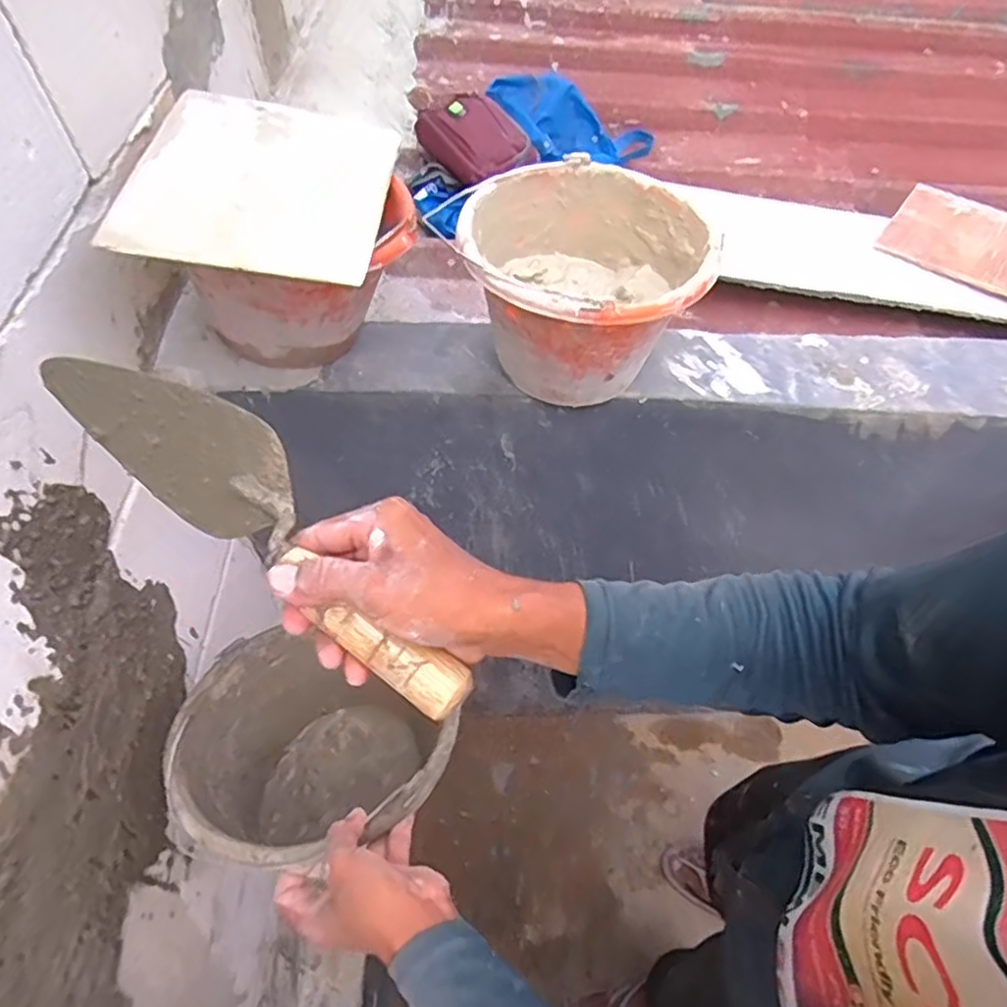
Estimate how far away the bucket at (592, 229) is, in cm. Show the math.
Edge pixels: (454, 244), (722, 244)
Actual size ~ 27.1 cm
Size in the image = 722 - 454 = 268 px
Focal length ~ 670 px
Distance = focal length * actual size / size in the image = 670 * 27.1 / 268 = 67.8 cm
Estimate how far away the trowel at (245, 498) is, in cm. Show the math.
Edge pixels: (64, 356), (473, 686)
Actual size ~ 31.8 cm
Size in the image = sqrt((473 - 64)**2 + (686 - 356)**2) = 526 px
Distance = focal length * actual size / size in the image = 670 * 31.8 / 526 = 40.5 cm
